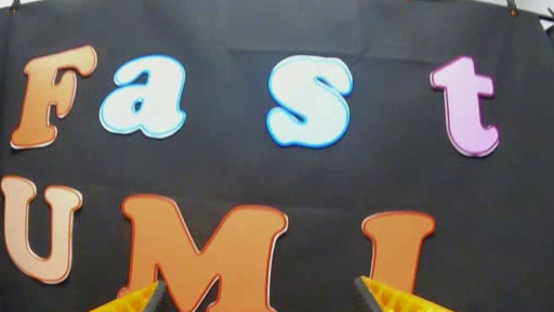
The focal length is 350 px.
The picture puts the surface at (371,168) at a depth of 0.678 meters.
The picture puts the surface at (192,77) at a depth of 0.762 meters.
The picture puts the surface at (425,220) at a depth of 0.640 meters.
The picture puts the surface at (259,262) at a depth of 0.640 meters.
